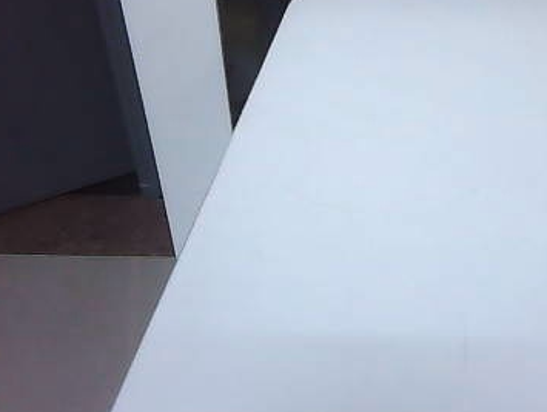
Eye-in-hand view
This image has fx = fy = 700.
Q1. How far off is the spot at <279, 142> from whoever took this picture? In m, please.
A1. 0.312 m.

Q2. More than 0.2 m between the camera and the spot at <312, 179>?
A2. Yes.

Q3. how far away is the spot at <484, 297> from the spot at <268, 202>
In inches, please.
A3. 3.7 in.

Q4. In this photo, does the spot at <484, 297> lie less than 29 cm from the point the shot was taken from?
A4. Yes.

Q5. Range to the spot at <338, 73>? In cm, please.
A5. 35.9 cm.

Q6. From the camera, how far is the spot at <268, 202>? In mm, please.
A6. 279 mm.

